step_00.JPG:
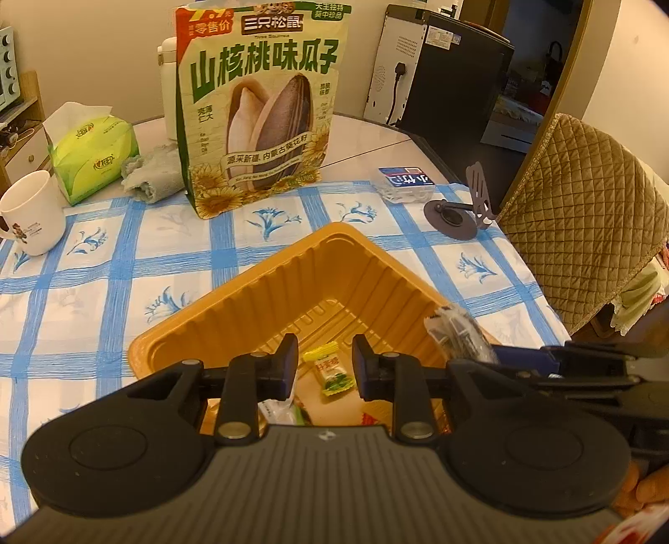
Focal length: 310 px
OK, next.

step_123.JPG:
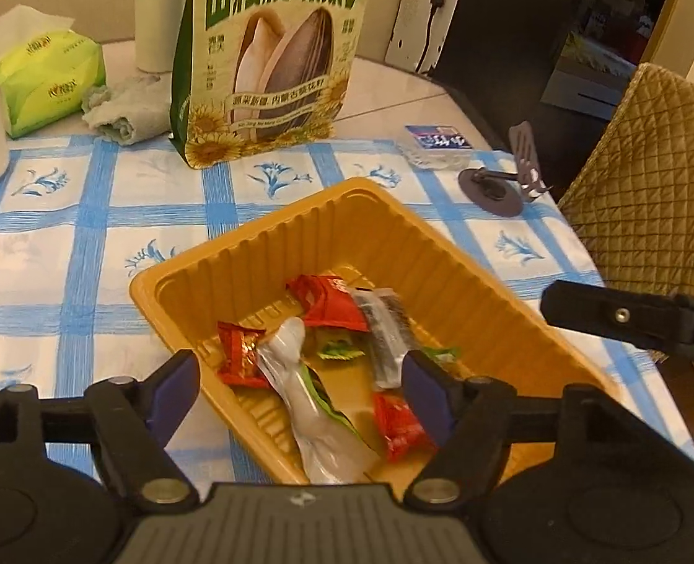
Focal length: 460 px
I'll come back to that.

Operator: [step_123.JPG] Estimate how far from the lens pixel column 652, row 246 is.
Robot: 74.0 centimetres
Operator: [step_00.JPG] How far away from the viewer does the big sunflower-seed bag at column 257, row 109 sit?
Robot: 29.8 centimetres
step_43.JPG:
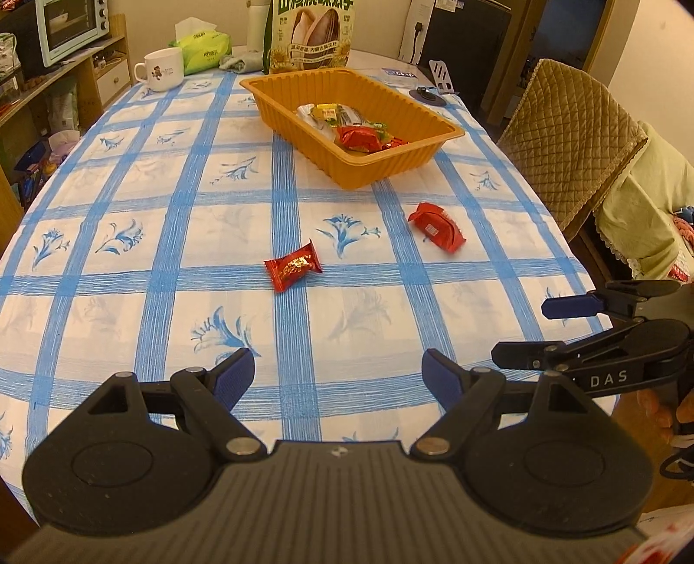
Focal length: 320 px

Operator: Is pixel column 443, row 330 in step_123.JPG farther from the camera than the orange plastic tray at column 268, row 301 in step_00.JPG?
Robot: Yes
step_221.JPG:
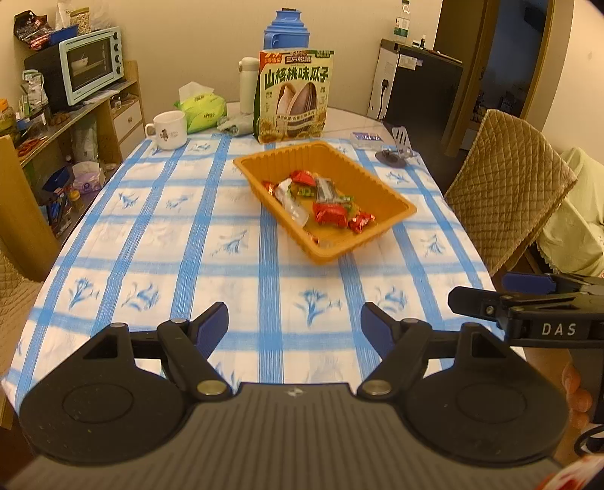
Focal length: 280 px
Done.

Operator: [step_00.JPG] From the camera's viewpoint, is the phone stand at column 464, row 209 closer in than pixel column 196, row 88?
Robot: No
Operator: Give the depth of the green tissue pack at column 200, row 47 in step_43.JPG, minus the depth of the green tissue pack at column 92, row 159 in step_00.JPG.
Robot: 23.4 centimetres
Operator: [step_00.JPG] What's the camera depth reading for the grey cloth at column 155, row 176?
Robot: 34.3 centimetres
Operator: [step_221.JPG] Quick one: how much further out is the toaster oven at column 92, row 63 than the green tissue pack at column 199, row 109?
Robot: 15.0 centimetres
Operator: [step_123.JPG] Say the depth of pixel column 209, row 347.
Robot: 30.9 centimetres
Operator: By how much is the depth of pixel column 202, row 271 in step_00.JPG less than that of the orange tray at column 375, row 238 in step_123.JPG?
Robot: 7.0 centimetres
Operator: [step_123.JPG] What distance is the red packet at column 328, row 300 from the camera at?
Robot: 32.2 centimetres
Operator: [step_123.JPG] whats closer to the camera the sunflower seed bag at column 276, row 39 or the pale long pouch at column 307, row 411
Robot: The pale long pouch
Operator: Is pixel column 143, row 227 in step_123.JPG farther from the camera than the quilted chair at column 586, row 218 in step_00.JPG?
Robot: No
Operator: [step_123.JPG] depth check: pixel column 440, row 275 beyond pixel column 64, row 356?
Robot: Yes
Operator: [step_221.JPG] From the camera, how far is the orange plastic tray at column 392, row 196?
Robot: 47.0 centimetres
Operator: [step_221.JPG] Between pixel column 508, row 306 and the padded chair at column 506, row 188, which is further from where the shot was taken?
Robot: The padded chair at column 506, row 188
